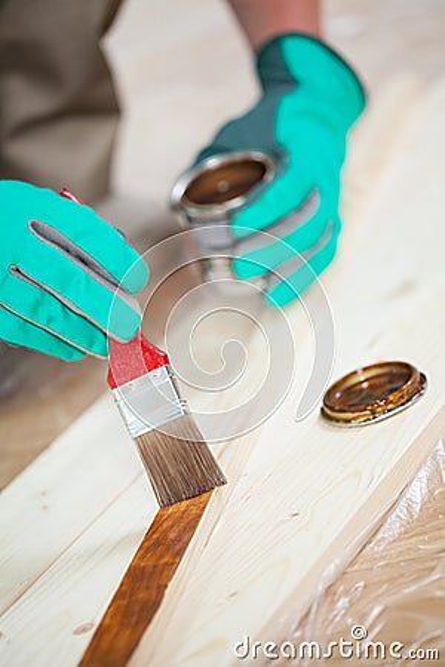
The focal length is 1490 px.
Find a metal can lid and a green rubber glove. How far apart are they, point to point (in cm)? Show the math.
Metal can lid: pixel (373, 393), depth: about 92.1 cm
Green rubber glove: pixel (309, 162), depth: about 111.0 cm
Offset across the image: about 16.7 cm
Depth offset = 111.0 - 92.1 = 18.9 cm
Total distance = sqrt(offset across the image^2 + depth offset^2) = sqrt(16.7^2 + 18.9^2) = 25.2 cm
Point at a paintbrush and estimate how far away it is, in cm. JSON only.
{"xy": [157, 417], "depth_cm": 89.3}
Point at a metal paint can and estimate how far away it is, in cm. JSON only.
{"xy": [221, 202], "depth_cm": 107.7}
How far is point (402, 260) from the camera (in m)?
1.07
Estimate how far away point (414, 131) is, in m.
1.26
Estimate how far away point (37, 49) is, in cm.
126.4
